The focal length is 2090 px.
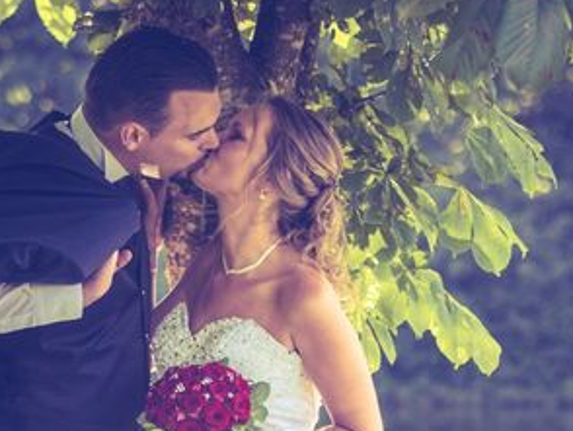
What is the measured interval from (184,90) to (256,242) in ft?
1.42

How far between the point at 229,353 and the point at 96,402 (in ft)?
1.14

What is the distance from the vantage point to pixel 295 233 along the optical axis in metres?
4.81

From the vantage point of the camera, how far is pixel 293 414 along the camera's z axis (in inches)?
187

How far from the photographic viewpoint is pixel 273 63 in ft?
17.6

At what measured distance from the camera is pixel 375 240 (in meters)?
5.97

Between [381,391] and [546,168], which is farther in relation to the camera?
[381,391]

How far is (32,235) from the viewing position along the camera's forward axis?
4257 mm

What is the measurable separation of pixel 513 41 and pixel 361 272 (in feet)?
8.94

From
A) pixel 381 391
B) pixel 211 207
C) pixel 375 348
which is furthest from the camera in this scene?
pixel 381 391

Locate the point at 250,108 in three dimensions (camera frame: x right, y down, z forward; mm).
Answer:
(-83, -248, 4841)

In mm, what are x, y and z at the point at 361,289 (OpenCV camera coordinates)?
(215, 212, 5990)

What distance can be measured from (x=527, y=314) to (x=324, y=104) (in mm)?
11158

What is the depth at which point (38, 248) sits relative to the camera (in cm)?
426

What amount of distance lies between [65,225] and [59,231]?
2cm

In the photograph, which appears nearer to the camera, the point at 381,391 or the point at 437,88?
the point at 437,88

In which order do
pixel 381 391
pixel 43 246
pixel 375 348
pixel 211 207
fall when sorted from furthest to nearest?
pixel 381 391 > pixel 375 348 > pixel 211 207 > pixel 43 246

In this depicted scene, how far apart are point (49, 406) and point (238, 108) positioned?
988mm

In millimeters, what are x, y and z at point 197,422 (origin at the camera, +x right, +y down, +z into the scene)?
(-184, 430, 4362)

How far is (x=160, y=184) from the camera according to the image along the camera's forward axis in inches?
201

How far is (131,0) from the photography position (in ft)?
17.4

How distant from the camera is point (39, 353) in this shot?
174 inches

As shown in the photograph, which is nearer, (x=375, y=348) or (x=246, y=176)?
(x=246, y=176)
